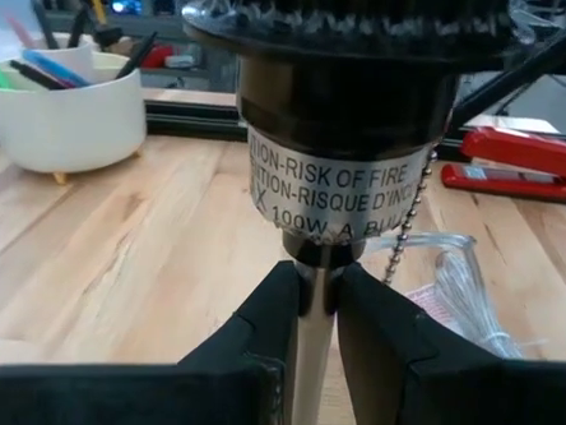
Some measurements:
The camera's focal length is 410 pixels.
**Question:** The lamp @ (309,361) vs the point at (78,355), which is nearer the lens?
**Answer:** Pretty sure it's the lamp @ (309,361).

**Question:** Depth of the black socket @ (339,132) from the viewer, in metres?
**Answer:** That's 0.07 metres.

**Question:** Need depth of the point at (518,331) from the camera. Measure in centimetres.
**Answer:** About 27 centimetres from the camera.

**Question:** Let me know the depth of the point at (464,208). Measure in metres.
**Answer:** Depth: 0.38 metres.

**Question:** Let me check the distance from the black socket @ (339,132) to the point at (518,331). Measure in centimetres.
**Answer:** 26 centimetres or so.

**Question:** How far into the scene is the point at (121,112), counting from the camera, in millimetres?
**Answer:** Around 411 millimetres.

